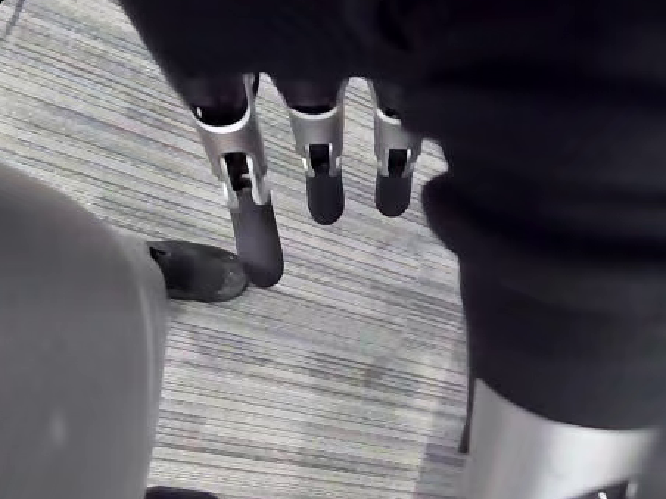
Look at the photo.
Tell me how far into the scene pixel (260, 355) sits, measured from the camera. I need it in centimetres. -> Approximately 54.6 cm
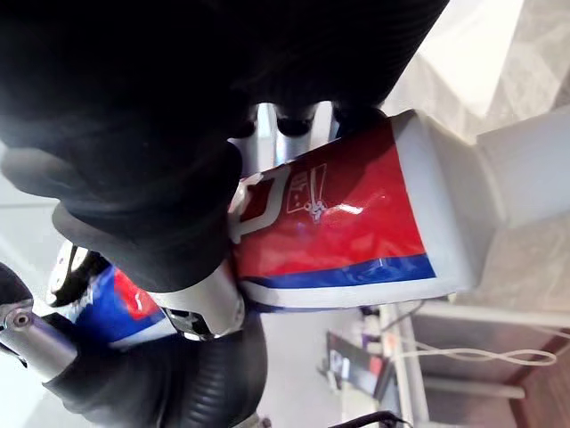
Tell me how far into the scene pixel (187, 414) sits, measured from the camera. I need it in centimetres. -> Approximately 13.6 cm
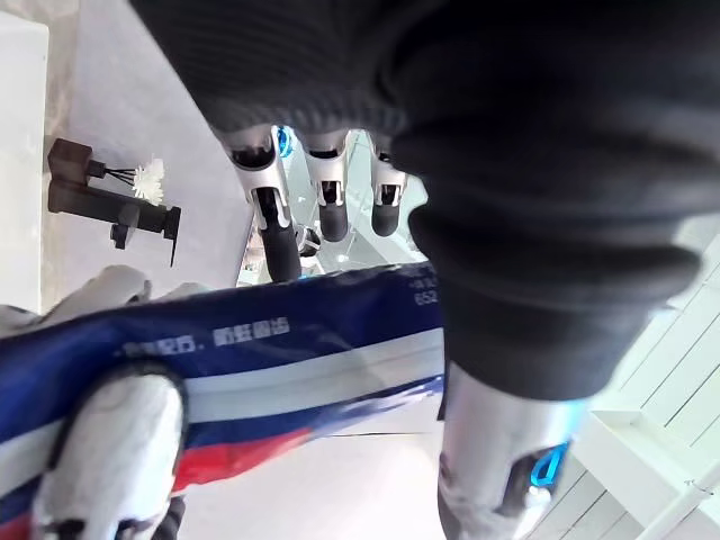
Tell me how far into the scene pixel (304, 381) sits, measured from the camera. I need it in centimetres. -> Approximately 8.3 cm
